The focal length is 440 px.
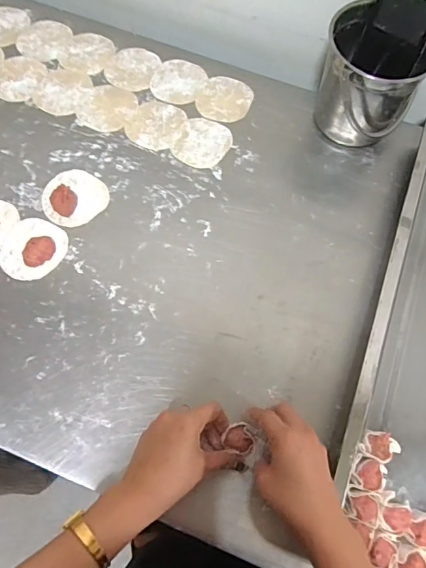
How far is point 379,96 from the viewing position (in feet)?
1.829

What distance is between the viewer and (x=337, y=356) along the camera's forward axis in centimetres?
52.7

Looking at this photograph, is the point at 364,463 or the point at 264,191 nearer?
the point at 364,463

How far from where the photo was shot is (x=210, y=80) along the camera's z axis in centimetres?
66.4

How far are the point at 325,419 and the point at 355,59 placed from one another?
46.8cm

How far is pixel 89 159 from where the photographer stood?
61.3cm

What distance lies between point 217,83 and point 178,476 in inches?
21.35

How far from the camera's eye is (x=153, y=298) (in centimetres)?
54.3

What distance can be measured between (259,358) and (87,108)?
43.1 centimetres

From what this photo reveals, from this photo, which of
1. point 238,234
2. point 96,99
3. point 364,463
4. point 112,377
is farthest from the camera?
point 96,99

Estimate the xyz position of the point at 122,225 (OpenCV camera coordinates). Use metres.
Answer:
(-0.118, -0.076, 0.577)

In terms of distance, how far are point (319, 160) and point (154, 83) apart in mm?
270

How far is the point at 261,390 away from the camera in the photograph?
504mm

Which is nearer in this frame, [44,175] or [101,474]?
[101,474]

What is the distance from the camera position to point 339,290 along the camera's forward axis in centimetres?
55.2

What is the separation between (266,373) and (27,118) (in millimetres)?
484

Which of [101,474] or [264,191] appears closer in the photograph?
[101,474]

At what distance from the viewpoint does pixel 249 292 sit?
21.59 inches

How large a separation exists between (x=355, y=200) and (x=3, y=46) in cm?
57.3

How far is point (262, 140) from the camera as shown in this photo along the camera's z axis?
630 millimetres

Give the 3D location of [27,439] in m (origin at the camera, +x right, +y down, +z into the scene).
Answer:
(-0.201, 0.168, 0.481)

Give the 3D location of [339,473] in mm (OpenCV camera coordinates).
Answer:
(123, 184, 433)

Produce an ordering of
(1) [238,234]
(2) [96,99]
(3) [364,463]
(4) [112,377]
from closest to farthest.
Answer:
(3) [364,463], (4) [112,377], (1) [238,234], (2) [96,99]
